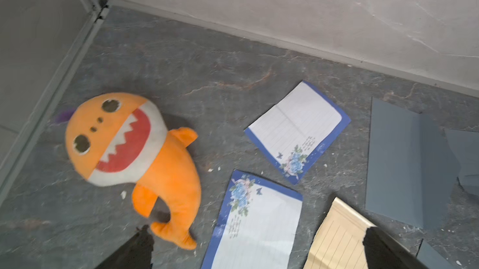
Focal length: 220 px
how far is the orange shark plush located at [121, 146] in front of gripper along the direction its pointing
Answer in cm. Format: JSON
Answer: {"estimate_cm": 16.8}
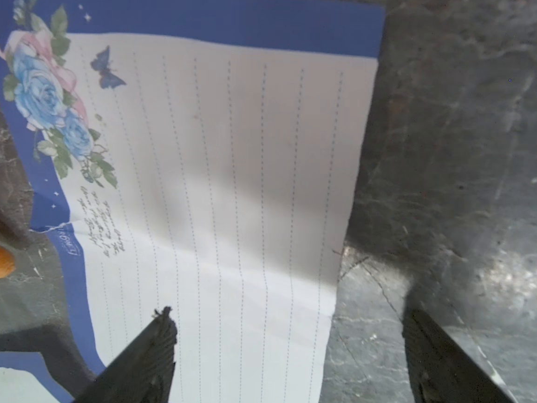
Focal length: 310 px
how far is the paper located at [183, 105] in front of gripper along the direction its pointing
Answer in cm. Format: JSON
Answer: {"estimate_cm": 2.5}
